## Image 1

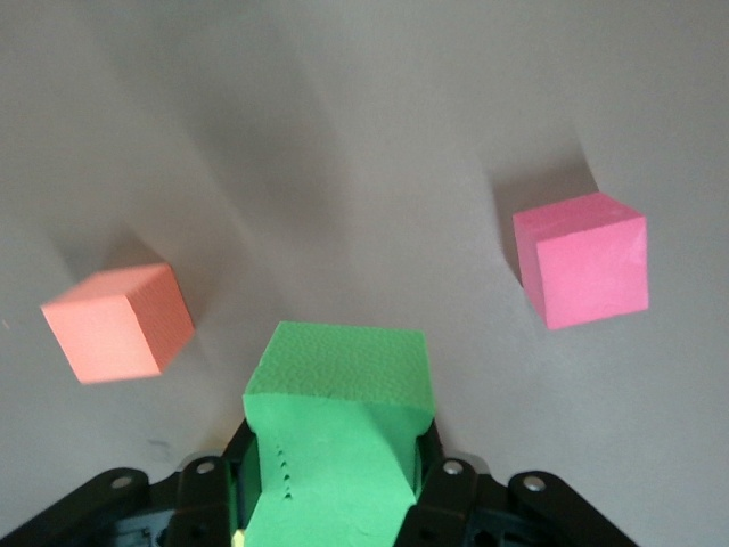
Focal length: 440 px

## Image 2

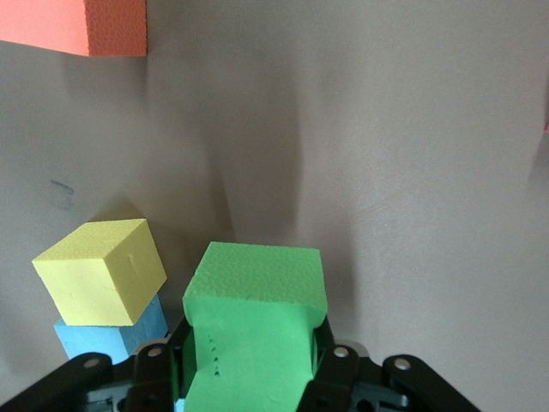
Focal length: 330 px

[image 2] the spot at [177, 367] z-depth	12.0 centimetres
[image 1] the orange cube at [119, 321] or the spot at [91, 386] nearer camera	The orange cube at [119, 321]
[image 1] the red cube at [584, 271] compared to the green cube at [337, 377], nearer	The green cube
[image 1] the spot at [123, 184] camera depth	31.0 centimetres
